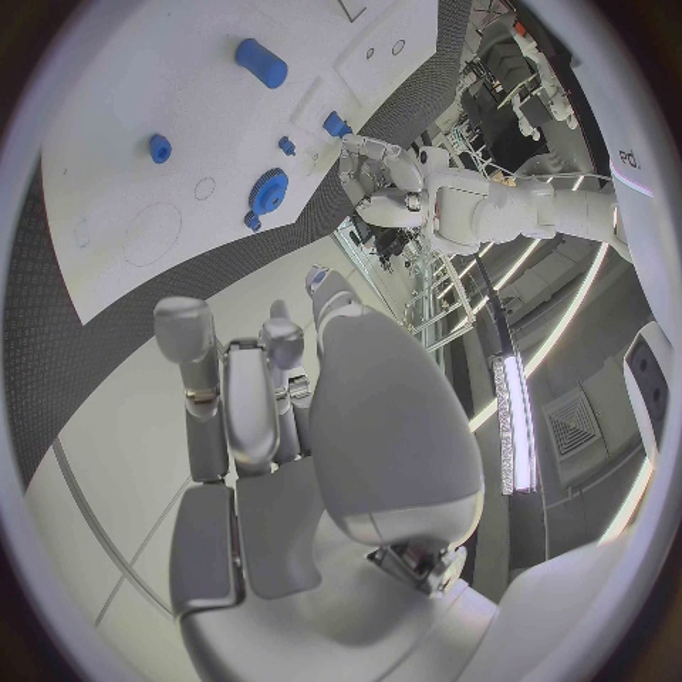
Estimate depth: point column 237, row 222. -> Estimated at 24.5 centimetres.
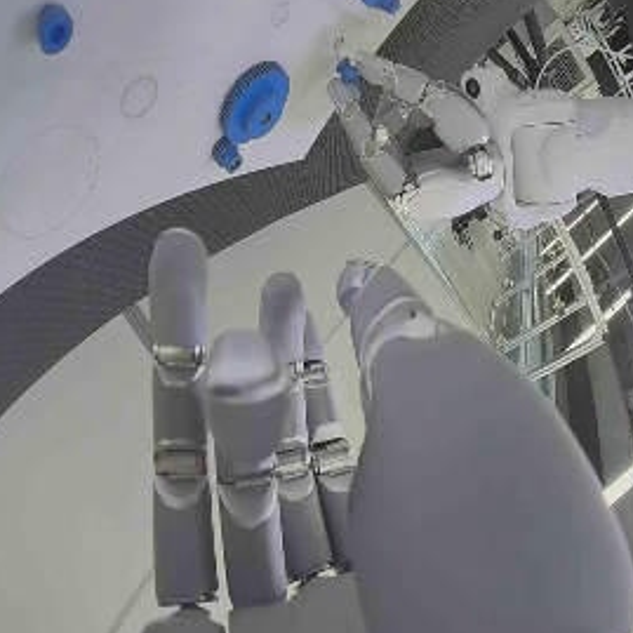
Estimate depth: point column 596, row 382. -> Estimated at 174.4 centimetres.
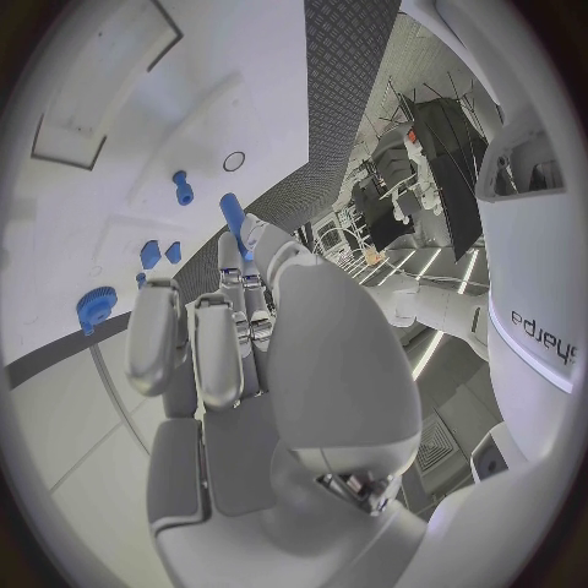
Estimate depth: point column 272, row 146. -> Estimated at 15.0 centimetres.
